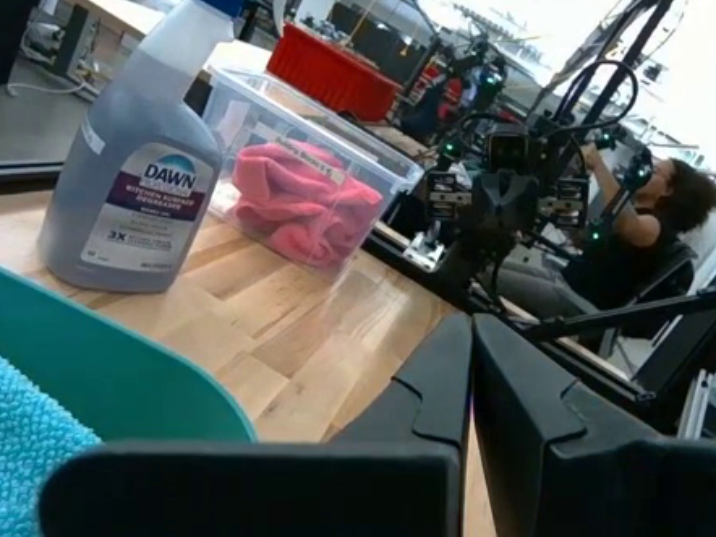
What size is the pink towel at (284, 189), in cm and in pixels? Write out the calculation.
True size: about 16.5 cm
Edges: (238, 156), (360, 243)
Size in pixels = sqrt((360 - 238)^2 + (243 - 156)^2) = 150 px
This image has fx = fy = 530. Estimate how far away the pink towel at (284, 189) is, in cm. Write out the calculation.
Depth = focal length * true size / size in pixels = 530 * 16.5 / 150 = 58.3 cm
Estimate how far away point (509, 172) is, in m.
0.60
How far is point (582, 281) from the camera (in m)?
2.35
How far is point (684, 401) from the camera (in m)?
0.76
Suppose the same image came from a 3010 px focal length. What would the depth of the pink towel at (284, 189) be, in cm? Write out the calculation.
Depth = focal length * true size / size in pixels = 3010 * 16.5 / 150 = 331.1 cm
